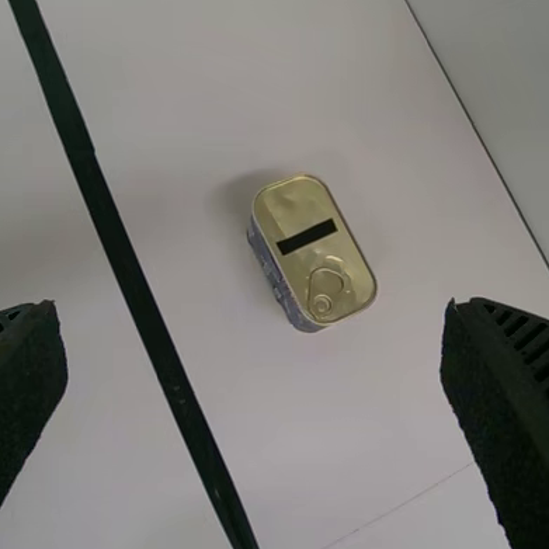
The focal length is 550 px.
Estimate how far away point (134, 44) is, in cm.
42.4
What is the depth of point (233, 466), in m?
0.36
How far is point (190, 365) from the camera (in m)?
0.37
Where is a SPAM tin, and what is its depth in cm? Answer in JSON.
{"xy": [313, 247], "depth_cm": 36.4}
